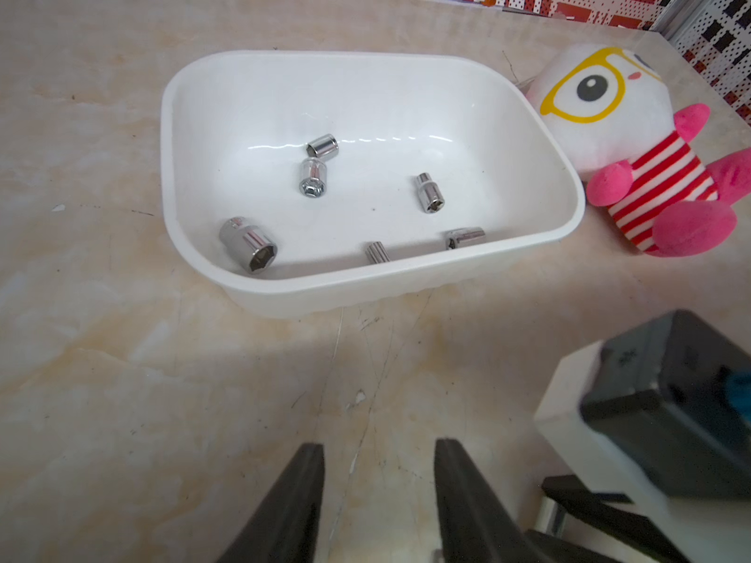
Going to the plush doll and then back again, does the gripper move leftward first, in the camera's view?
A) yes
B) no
B
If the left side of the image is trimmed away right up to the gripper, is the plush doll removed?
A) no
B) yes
A
